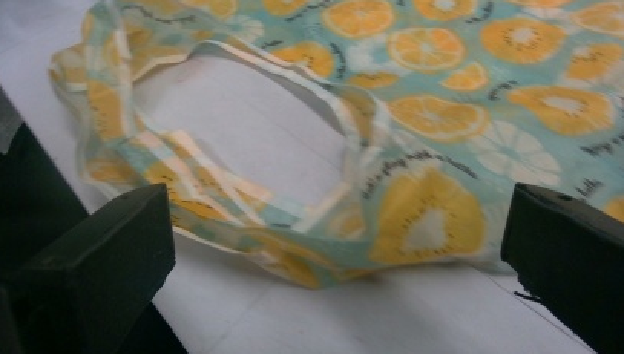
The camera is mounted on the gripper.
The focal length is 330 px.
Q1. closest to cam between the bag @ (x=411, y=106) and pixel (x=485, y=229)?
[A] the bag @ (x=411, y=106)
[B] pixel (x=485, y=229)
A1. B

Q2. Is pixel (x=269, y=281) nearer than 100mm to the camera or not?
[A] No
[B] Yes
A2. A

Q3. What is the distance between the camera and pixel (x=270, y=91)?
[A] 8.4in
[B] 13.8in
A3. A

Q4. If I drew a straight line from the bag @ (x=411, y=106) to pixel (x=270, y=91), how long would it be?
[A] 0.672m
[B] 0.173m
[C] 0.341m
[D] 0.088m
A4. D

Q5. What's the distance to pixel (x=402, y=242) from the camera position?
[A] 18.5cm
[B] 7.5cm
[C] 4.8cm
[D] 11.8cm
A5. D

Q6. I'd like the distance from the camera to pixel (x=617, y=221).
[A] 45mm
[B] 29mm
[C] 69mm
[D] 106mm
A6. C

